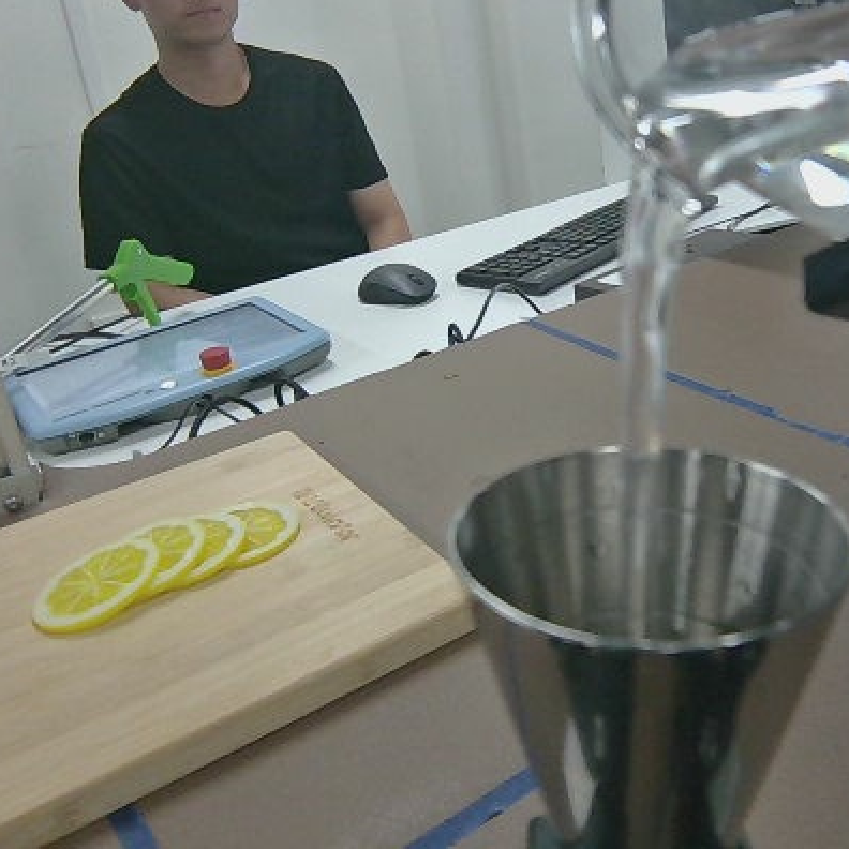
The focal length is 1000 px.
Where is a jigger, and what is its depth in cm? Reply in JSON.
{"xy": [657, 592], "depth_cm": 14.3}
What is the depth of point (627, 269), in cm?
14.1
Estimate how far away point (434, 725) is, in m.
0.388
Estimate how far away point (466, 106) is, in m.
2.721
